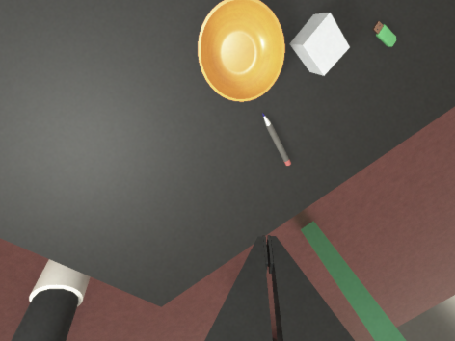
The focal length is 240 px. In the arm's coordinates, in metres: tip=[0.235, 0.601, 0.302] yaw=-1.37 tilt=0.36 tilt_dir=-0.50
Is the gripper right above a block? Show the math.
Block: pixel (320, 43)
Where the gripper would land: (202, 104)
Gap right in the image ≈ 0.163 m
Gap up in the image ≈ 0.074 m
Image right, in the arm's axes = (cos(yaw), sin(yaw)) = (cos(-1.37), sin(-1.37)) = (0.199, -0.980)
Image up, in the arm's axes = (-sin(yaw), cos(yaw)) = (0.980, 0.199)
Move = gap right × image right + gap up × image up = 0.163 × (0.199, -0.980) + 0.074 × (0.980, 0.199) = (0.105, -0.145) m
Target = tip + move = (0.235, 0.601) + (0.105, -0.145) = (0.340, 0.456) m
Length of the move = √(0.105² + (-0.145)²) = 0.179 m
Lined up (within 0.02 m)? 0.179 ≥ 0.02, so no
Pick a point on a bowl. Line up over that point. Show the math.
Bowl: pixel (241, 48)
Where the gripper would land: (202, 104)
Gap right in the image ≈ 0.064 m
Gap up in the image ≈ 0.071 m
Image right, in the arm's axes = (cos(yaw), sin(yaw)) = (cos(-1.37), sin(-1.37)) = (0.199, -0.980)
Image up, in the arm's axes = (-sin(yaw), cos(yaw)) = (0.980, 0.199)
Move = gap right × image right + gap up × image up = 0.064 × (0.199, -0.980) + 0.071 × (0.980, 0.199) = (0.082, -0.049) m
Target = tip + move = (0.235, 0.601) + (0.082, -0.049) = (0.317, 0.552) m
Length of the move = √(0.082² + (-0.049)²) = 0.096 m
Lined up before moving (within 0.02 m)? 0.096 ≥ 0.02, so no
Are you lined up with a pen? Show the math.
Pen: pixel (277, 141)
Where the gripper would land: (202, 104)
Gap right in the image ≈ 0.123 m
Gap up in the image ≈ -0.071 m
Image right, in the arm's axes = (cos(yaw), sin(yaw)) = (cos(-1.37), sin(-1.37)) = (0.199, -0.980)
Image up, in the arm's axes = (-sin(yaw), cos(yaw)) = (0.980, 0.199)
Move = gap right × image right + gap up × image up = 0.123 × (0.199, -0.980) + (-0.071) × (0.980, 0.199) = (-0.045, -0.135) m
Target = tip + move = (0.235, 0.601) + (-0.045, -0.135) = (0.190, 0.466) m
Length of the move = √((-0.045)² + (-0.135)²) = 0.142 m
Lined up (within 0.02 m)? 0.142 ≥ 0.02, so no
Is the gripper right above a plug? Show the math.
Plug: pixel (385, 34)
Where the gripper would land: (202, 104)
Gap right in the image ≈ 0.295 m
Gap up in the image ≈ 0.081 m
Image right, in the arm's axes = (cos(yaw), sin(yaw)) = (cos(-1.37), sin(-1.37)) = (0.199, -0.980)
Image up, in the arm's axes = (-sin(yaw), cos(yaw)) = (0.980, 0.199)
Move = gap right × image right + gap up × image up = 0.295 × (0.199, -0.980) + 0.081 × (0.980, 0.199) = (0.138, -0.273) m
Target = tip + move = (0.235, 0.601) + (0.138, -0.273) = (0.373, 0.328) m
Length of the move = √(0.138² + (-0.273)²) = 0.306 m
Lined up (within 0.02 m)? 0.306 ≥ 0.02, so no
